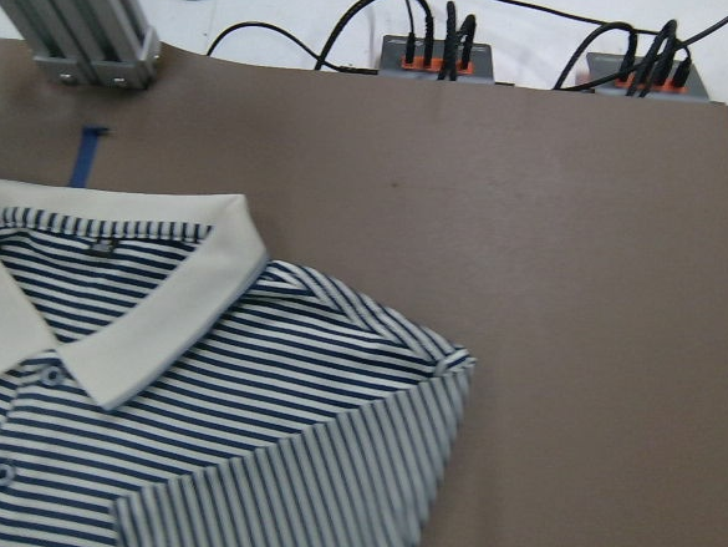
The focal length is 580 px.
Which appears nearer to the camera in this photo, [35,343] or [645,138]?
[35,343]

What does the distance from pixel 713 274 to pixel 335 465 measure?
240 millimetres

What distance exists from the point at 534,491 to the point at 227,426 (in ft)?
0.520

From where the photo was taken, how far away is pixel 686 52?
0.439 meters

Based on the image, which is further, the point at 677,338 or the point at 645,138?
the point at 645,138

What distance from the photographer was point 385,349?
306 mm

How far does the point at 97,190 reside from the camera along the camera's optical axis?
343 mm

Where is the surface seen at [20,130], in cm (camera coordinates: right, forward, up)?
(-21.0, 35.4, 8.7)

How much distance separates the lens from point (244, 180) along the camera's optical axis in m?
0.346

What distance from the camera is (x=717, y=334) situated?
316 mm

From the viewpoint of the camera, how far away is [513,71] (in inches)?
19.39

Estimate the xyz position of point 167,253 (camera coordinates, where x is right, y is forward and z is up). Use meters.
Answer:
(-0.109, 0.323, 0.011)

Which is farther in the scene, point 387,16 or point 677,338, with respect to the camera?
point 387,16

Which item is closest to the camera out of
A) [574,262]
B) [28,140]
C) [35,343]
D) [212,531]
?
[212,531]

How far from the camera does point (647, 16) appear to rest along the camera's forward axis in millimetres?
521

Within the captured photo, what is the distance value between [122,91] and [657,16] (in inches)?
18.40

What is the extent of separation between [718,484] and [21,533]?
34.4 centimetres

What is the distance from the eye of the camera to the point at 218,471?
290 mm

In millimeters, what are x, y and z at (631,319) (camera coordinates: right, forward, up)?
(149, 319, -26)

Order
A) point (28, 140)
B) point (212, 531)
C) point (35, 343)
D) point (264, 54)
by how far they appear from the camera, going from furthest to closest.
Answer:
point (264, 54) > point (28, 140) > point (35, 343) > point (212, 531)

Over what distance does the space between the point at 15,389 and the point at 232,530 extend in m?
0.134

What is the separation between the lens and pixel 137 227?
1.072 ft

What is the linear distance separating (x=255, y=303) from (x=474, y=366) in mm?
124
